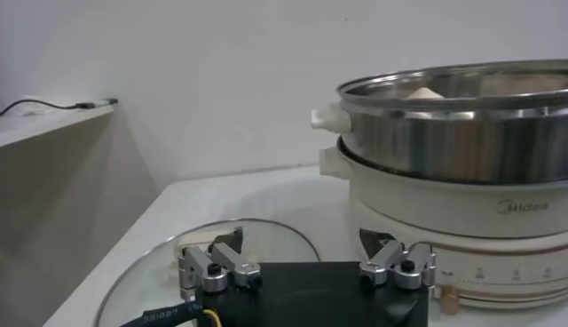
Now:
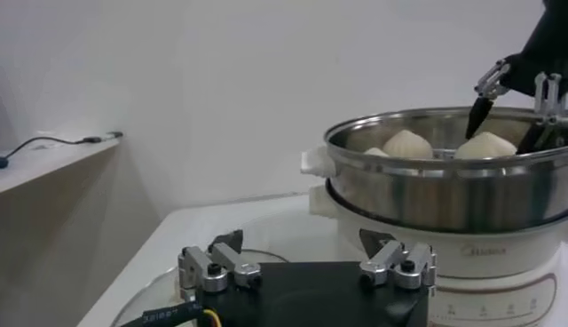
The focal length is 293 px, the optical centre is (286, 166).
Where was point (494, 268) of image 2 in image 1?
[532, 227]
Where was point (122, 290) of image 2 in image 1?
[120, 259]
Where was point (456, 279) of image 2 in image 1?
[487, 239]
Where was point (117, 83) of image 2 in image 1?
[110, 45]
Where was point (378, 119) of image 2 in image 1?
[396, 78]
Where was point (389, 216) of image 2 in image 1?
[410, 169]
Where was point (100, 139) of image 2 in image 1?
[94, 105]
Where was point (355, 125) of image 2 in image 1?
[370, 84]
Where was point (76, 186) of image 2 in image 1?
[71, 156]
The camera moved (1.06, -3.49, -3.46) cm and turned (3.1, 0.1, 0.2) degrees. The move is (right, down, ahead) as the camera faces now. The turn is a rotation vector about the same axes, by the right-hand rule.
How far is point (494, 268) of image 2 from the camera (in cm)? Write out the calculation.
Match in image 1: (532, 227)
Lens distortion: small
Corrected for the turn = (532, 227) rotated by (-3.1, -0.1, -0.2) degrees = (535, 243)
Disparity in x = 535 - 494 = 41 px
Pixels from centre = 535 - 286 = 249 px
Depth = (focal length * move right - pixels from centre * move ahead) / disparity = (293 * 1.06 - 249 * (-3.46)) / 41 = (310.58 - (-861.54)) / 41 = 1172.12 / 41 = 28.6 cm
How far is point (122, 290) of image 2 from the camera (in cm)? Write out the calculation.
Match in image 1: (120, 259)
Lens distortion: small
Corrected for the turn = (120, 259) rotated by (-3.1, -0.1, -0.2) degrees = (117, 277)
Disparity in y = 277 - 290 = -13 px
Pixels from centre = 277 - 166 = 111 px
Depth = (focal length * move down - pixels from centre * move ahead) / disparity = (293 * (-3.49) - 111 * (-3.46)) / (-13) = (-1022.57 - (-384.06)) / (-13) = -638.51 / (-13) = 49.1 cm
